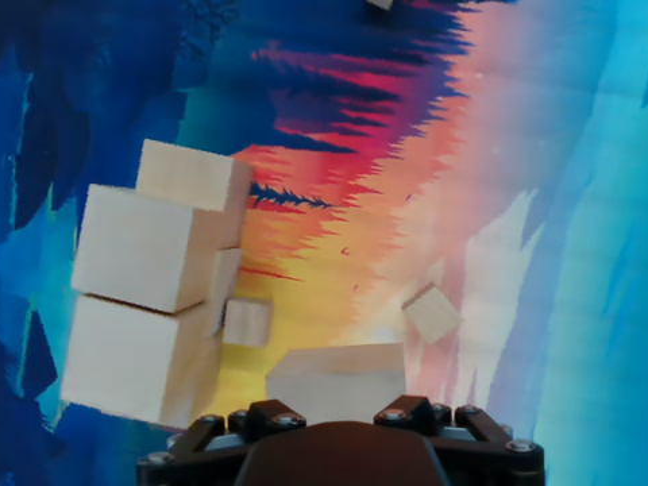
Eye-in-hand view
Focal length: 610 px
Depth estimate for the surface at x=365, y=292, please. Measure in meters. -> That's 0.449 meters.
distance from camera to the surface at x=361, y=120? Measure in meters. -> Roughly 0.444 meters from the viewpoint.
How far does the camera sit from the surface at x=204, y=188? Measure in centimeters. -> Approximately 39.8 centimeters.
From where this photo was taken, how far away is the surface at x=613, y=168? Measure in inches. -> The depth is 16.8 inches.
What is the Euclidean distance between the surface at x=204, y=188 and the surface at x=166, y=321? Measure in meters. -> Somewhere around 0.099 meters.
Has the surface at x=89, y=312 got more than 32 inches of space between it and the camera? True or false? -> false
